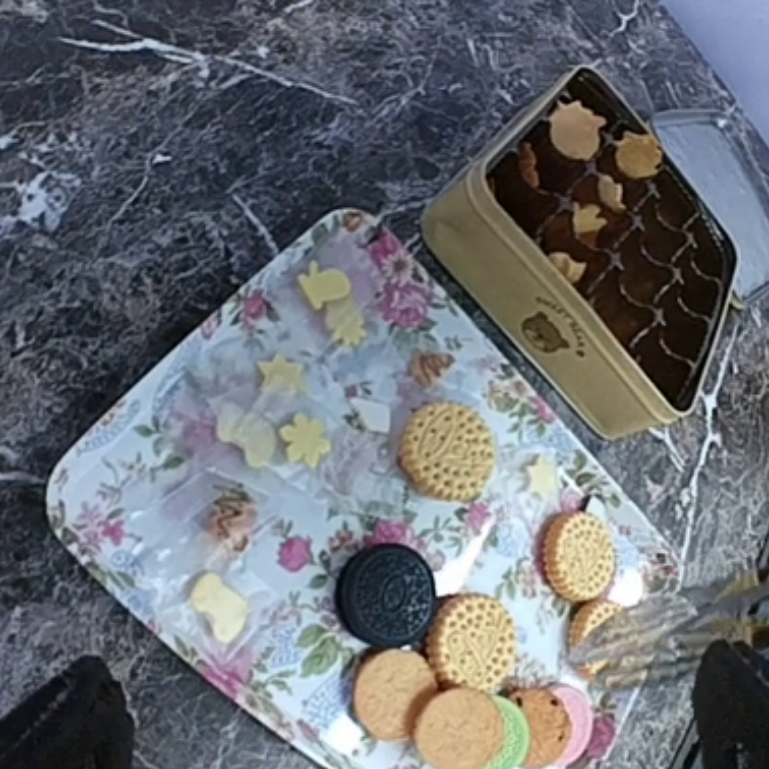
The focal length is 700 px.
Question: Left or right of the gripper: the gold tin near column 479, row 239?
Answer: right

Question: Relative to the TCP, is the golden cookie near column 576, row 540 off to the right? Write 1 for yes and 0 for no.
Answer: 1

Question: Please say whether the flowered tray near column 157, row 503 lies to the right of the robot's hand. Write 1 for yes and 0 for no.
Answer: 0

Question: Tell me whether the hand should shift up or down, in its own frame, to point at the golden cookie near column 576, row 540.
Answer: down

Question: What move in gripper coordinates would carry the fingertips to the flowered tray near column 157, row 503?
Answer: left: 3.8 inches, then down: 3.0 inches, then forward: 5.5 inches

